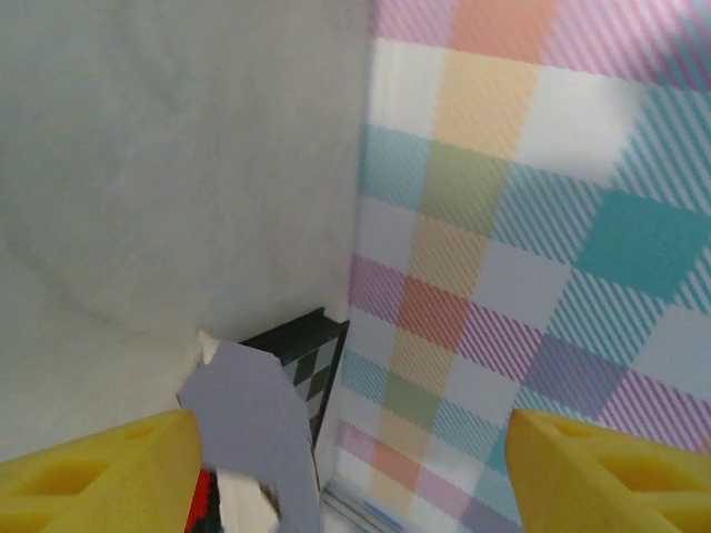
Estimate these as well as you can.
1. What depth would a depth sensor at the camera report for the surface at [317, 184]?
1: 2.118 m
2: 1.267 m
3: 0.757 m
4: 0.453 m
4: 0.453 m
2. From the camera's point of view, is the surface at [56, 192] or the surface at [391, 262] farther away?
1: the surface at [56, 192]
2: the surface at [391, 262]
2: the surface at [391, 262]
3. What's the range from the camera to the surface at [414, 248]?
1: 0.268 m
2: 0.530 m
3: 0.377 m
2: 0.530 m
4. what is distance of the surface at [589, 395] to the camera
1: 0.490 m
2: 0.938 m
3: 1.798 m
1: 0.490 m
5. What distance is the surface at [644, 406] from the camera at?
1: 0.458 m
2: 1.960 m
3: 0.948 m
1: 0.458 m
